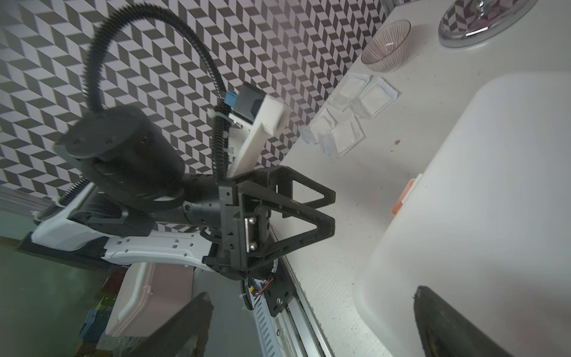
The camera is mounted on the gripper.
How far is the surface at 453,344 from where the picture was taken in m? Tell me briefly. About 0.062 meters from the camera.
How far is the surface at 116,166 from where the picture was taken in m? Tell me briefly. About 0.147 meters from the camera.
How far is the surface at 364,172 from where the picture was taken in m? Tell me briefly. About 0.396 meters from the camera.
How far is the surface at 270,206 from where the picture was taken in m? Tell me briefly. About 0.164 meters from the camera.
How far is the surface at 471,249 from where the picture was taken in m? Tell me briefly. About 0.124 meters from the camera.
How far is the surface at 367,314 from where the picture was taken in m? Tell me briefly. About 0.146 meters from the camera.
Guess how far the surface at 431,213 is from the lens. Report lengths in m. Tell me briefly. Estimated at 0.145 meters.
